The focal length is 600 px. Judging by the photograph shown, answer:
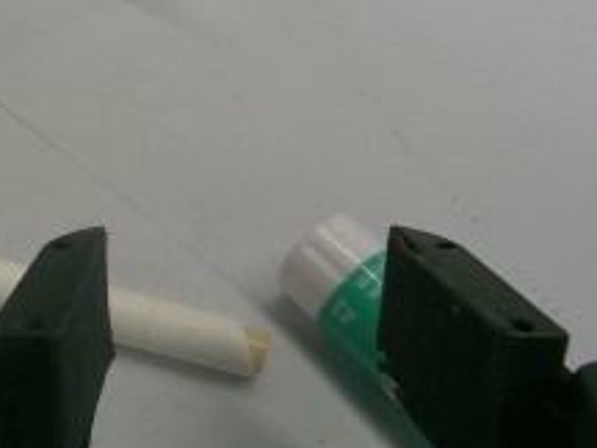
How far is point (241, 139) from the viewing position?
199mm

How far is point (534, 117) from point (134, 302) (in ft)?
0.55

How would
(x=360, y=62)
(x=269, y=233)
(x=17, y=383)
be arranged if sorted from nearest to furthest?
(x=17, y=383) < (x=269, y=233) < (x=360, y=62)

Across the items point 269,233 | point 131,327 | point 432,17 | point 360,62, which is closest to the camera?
point 131,327

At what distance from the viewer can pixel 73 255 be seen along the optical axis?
0.09 m

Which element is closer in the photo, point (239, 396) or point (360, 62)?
point (239, 396)

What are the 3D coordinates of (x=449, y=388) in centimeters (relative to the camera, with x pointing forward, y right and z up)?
(8.3, 1.9, -2.2)

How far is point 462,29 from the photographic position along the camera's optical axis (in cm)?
26.7

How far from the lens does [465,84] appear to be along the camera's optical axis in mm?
243

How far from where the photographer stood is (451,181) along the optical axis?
0.21m

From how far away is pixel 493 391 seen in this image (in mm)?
74

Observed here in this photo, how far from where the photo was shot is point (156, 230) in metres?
0.17

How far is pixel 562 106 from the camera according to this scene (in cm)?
24.5

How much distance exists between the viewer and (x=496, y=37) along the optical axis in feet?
0.88

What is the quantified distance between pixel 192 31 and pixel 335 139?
74 mm

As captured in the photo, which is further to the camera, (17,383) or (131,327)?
(131,327)

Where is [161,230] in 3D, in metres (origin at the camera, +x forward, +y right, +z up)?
(0.169, -0.040, -0.002)

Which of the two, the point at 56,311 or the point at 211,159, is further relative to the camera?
the point at 211,159

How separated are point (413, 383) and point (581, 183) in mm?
152

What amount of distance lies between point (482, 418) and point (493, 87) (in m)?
0.19

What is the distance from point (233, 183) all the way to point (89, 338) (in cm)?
11.0

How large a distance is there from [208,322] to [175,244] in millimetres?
34

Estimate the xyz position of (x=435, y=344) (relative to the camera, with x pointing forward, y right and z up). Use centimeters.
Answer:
(8.6, 1.8, -1.7)
